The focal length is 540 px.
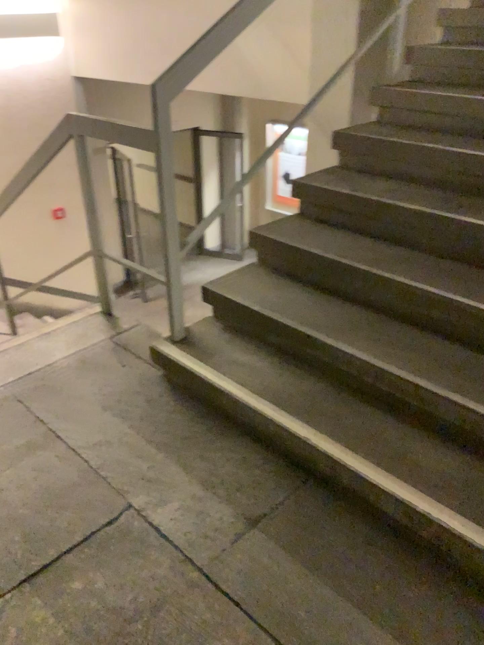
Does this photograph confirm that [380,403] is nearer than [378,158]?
Yes

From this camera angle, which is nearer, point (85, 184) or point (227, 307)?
point (227, 307)

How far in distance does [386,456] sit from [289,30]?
3.66 m

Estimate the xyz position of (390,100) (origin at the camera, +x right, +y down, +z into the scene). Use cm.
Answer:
(73, -104, 262)

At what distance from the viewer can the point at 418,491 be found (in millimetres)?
1476

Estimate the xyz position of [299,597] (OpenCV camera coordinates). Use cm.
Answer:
(15, 72, 138)

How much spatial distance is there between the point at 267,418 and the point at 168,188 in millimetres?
845

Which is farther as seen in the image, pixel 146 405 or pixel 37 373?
pixel 37 373

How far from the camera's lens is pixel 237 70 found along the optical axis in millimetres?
4598

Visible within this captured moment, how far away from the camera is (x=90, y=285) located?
3090 millimetres

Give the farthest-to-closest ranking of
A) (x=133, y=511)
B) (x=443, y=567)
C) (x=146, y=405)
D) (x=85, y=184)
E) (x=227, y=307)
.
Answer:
(x=85, y=184), (x=227, y=307), (x=146, y=405), (x=133, y=511), (x=443, y=567)

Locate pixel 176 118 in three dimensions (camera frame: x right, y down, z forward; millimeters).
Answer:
(-479, -1464, 4008)

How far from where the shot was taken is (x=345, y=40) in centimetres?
360

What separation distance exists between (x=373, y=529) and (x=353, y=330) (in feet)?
2.20

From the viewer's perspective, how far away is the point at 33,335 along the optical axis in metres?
2.52

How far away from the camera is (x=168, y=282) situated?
204cm

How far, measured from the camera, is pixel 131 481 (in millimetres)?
1725

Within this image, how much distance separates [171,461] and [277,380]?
0.46 metres

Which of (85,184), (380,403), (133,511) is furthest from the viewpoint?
(85,184)

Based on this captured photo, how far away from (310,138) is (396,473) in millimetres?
3075

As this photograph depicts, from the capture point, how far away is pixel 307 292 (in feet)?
7.18

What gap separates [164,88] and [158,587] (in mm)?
1461

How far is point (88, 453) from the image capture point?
1.84m
